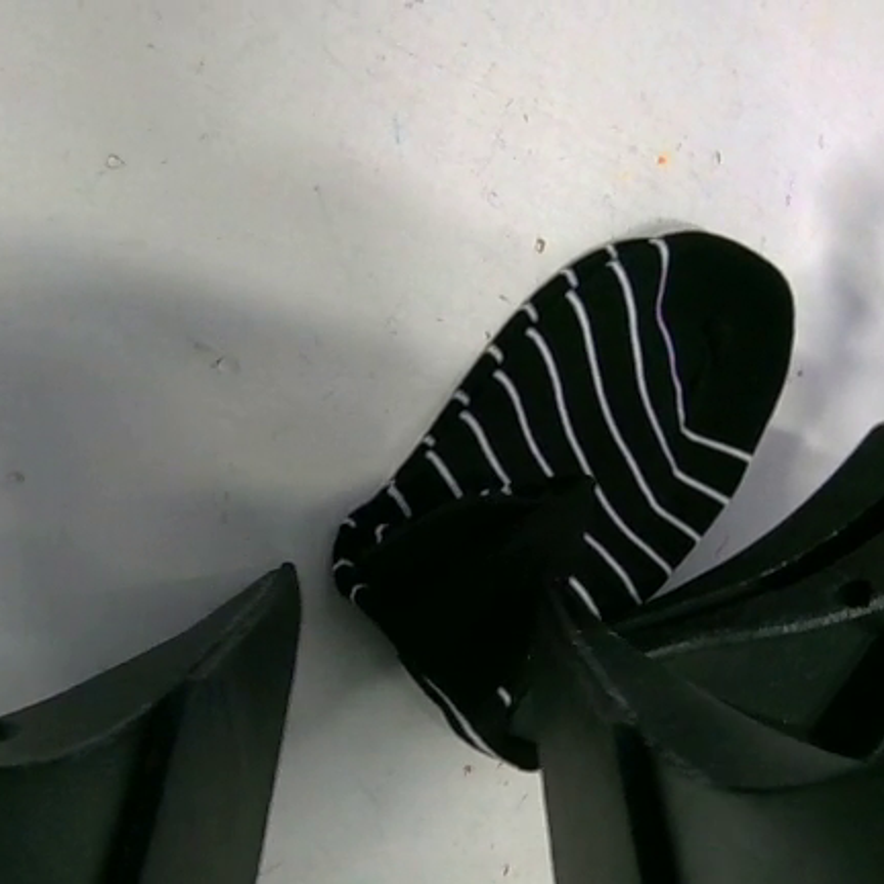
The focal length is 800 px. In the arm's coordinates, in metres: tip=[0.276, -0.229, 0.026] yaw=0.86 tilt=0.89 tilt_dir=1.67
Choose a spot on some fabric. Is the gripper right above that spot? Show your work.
Fabric: pixel (598, 434)
Where the gripper would land: (383, 577)
Gap right in the image ~ 0.063 m
Gap up in the image ~ 0.020 m
Image right, in the arm's axes = (cos(yaw), sin(yaw)) = (cos(0.86), sin(0.86)) = (0.652, 0.758)
Image up, in the arm's axes = (-sin(yaw), cos(yaw)) = (-0.758, 0.652)
Move = gap right * image right + gap up * image up = 0.063 * (0.652, 0.758) + 0.020 * (-0.758, 0.652) = (0.026, 0.061) m
Goal = tip + move = (0.276, -0.229) + (0.026, 0.061) = (0.302, -0.168) m
Length of the move = sqrt(0.026**2 + 0.061**2) = 0.066 m
Lined up (within 0.02 m)? 0.066 >= 0.02, so no
